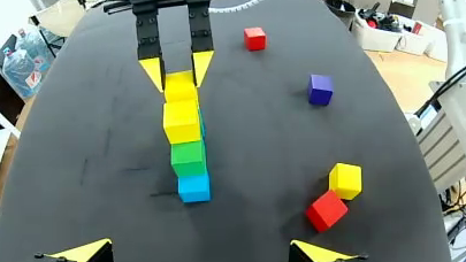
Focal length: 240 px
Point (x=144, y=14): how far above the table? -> 15.5 centimeters
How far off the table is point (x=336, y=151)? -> 0.0 centimeters
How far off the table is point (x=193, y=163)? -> 5.7 centimeters
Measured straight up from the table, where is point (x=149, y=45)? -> 13.1 centimeters
